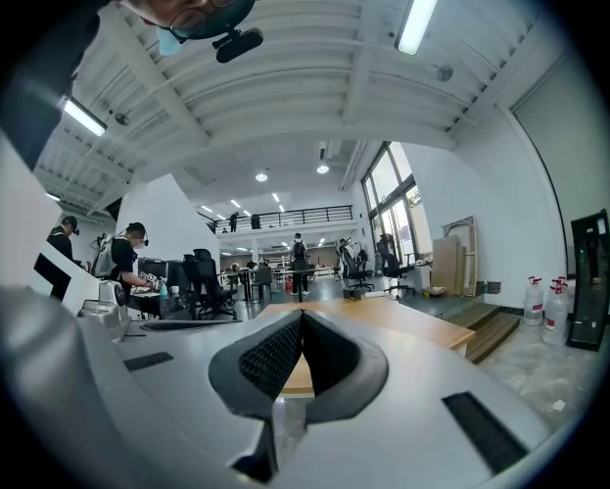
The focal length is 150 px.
Of the two, the point at (438, 258) and the point at (197, 267), which is closest to the camera?
The point at (197, 267)
Which object, the point at (398, 121) or the point at (422, 171), has more distance to the camera?
The point at (422, 171)
From this vantage point, how far off is the point at (442, 231) (metres)?
2.3 m
Looking at this photo, what's the depth of the point at (274, 139) (metres)?
1.6 m
Please report the distance between the lens and the point at (307, 115). (Unit: metres)
1.5 m
What's the length of the vector from the point at (442, 231) to the point at (197, 267) (metres)?
4.3 m
